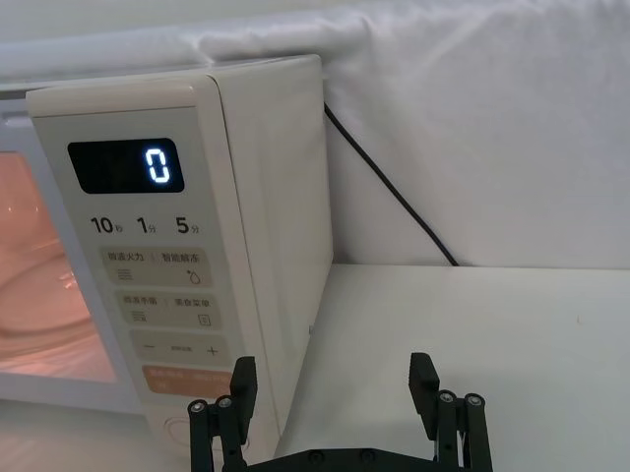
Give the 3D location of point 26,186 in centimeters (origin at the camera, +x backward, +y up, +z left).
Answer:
(-52.2, 7.2, 39.3)

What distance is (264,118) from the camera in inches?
8.77

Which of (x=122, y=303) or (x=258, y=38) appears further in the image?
(x=258, y=38)

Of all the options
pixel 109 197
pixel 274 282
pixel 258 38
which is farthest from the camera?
pixel 258 38

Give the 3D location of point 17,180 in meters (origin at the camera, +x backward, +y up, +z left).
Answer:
(-0.517, 0.079, 0.401)

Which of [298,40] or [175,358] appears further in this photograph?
[298,40]

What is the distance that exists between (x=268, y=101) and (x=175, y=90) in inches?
3.37

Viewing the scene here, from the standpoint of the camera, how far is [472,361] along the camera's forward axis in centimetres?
35.1

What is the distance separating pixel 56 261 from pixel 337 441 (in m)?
0.40

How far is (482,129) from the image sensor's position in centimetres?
41.3

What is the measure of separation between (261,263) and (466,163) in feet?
1.00

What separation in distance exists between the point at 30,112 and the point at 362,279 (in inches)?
15.08

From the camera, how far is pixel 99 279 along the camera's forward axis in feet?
0.67

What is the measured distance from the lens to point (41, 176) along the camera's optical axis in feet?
0.60

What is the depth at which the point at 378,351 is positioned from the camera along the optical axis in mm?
371

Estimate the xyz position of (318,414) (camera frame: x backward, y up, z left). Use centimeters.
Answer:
(-31.3, -14.2, -0.3)

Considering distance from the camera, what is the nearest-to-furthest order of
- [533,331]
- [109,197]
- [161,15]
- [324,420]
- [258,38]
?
[109,197] → [324,420] → [533,331] → [258,38] → [161,15]

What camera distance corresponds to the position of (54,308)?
38.7cm

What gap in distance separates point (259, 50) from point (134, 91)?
29.4cm

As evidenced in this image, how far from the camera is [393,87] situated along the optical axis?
1.343 ft

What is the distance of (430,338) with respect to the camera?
38.1 cm

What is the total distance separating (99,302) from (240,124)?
0.13 metres

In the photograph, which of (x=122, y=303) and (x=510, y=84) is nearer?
(x=122, y=303)
